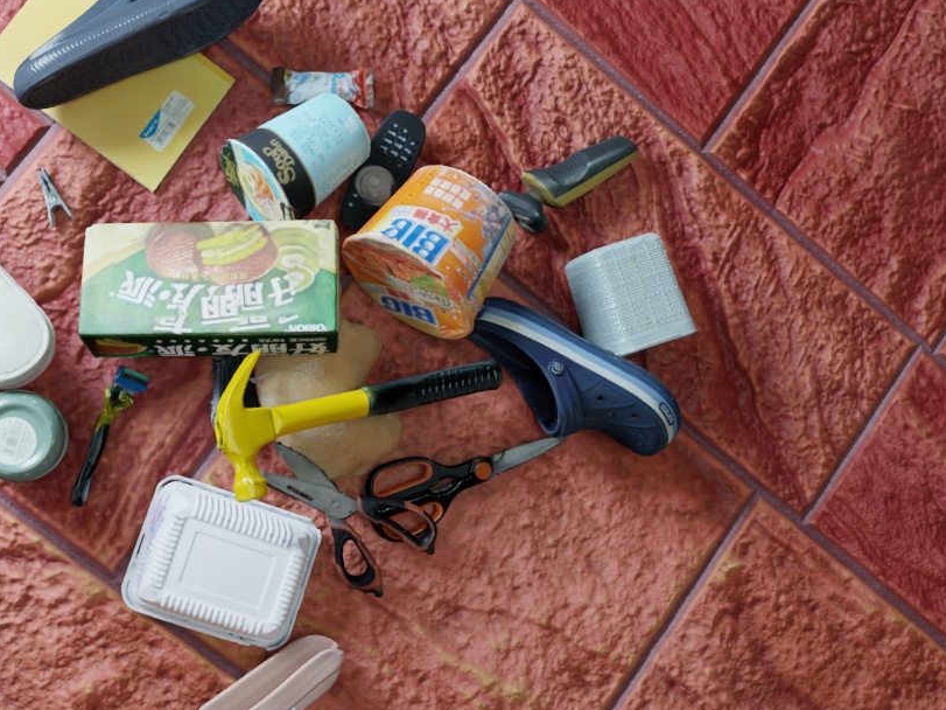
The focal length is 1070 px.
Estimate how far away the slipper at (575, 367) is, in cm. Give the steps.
Edges: (471, 334), (671, 441)
Actual size across the view ≈ 22.8 cm
Size in the image = √((671 − 471)² + (441 − 334)²) = 227 px
Depth = focal length × actual size / size in the image = 1070 × 22.8 / 227 = 107.5 cm
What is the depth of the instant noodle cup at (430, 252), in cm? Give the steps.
Edges: (481, 181), (388, 312)
Actual size across the view ≈ 15.6 cm
Size in the image = √((481 − 388)² + (312 − 181)²) = 161 px
Depth = focal length × actual size / size in the image = 1070 × 15.6 / 161 = 103.7 cm
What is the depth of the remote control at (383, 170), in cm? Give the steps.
Edges: (412, 113), (351, 231)
Actual size across the view ≈ 13.6 cm
Size in the image = √((412 − 351)² + (231 − 113)²) = 133 px
Depth = focal length × actual size / size in the image = 1070 × 13.6 / 133 = 109.4 cm
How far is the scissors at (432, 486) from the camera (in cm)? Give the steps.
Edges: (426, 553), (562, 438)
Actual size across the view ≈ 18.4 cm
Size in the image = √((562 − 426)² + (553 − 438)²) = 178 px
Depth = focal length × actual size / size in the image = 1070 × 18.4 / 178 = 110.6 cm
